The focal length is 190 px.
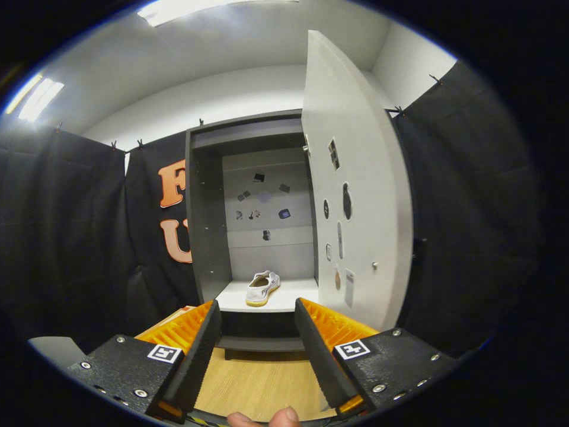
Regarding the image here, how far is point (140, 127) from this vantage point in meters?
1.10

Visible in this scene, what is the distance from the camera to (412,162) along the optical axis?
2.976 feet

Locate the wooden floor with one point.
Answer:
[258,382]

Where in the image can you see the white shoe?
(262,287)

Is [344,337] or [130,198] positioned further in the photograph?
[130,198]

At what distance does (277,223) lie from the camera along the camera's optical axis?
2.356 ft

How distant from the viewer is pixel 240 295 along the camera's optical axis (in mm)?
540

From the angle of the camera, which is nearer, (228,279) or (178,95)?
(228,279)

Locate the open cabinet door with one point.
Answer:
(377, 196)

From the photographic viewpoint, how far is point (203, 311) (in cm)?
11.3

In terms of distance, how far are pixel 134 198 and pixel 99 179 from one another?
28.5cm

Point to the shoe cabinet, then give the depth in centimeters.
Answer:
[207,225], 54.1 centimeters

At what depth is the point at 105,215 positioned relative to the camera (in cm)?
75.1

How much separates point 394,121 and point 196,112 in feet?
4.51

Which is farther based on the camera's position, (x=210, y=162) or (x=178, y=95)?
(x=178, y=95)

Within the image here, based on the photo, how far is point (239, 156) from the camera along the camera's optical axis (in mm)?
735

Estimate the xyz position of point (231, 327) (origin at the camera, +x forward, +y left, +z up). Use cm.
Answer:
(56.3, 17.5, -46.6)

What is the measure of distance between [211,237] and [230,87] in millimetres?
1428

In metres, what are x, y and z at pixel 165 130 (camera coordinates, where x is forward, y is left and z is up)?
(1.096, 0.837, 0.713)

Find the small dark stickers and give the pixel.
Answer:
[284,214]

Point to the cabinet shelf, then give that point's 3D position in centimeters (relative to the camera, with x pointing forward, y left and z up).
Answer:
(287, 302), at (47.9, -1.6, -27.5)

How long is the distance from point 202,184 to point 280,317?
0.61m

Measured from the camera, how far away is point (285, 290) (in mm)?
559
